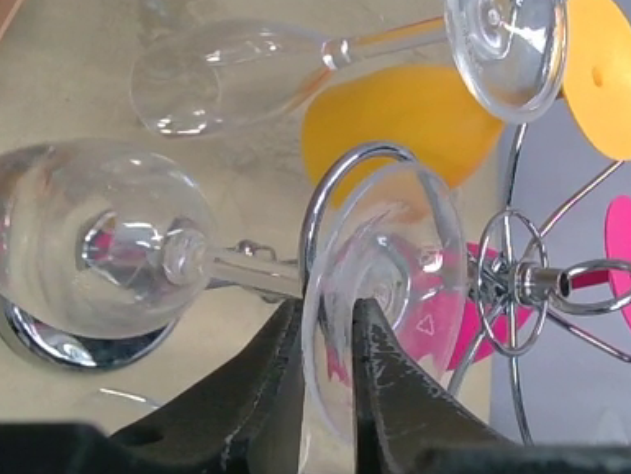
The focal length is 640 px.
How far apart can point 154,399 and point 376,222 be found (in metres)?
0.388

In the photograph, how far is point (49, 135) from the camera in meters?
0.439

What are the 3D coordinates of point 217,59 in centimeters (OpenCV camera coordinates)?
(-4.5, -8.1, 29.3)

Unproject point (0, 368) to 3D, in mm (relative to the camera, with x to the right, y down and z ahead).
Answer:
(-197, 82, 419)

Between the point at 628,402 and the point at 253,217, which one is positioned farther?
the point at 628,402

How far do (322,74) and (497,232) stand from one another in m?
0.097

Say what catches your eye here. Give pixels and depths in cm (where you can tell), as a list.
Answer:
- glass (64, 223)
- rack (553, 284): 23.0 cm

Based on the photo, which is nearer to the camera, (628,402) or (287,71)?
(287,71)

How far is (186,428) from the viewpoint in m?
0.076

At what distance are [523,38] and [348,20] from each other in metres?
0.488

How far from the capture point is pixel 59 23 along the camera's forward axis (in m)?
0.443

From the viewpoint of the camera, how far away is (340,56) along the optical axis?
0.251m

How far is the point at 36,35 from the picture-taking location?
432mm

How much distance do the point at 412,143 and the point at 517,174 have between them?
667 mm

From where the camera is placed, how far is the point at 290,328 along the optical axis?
0.398 ft

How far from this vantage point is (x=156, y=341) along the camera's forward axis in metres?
0.486

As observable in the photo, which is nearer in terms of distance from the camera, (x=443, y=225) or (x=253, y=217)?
(x=443, y=225)

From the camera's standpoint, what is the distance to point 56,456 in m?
0.034
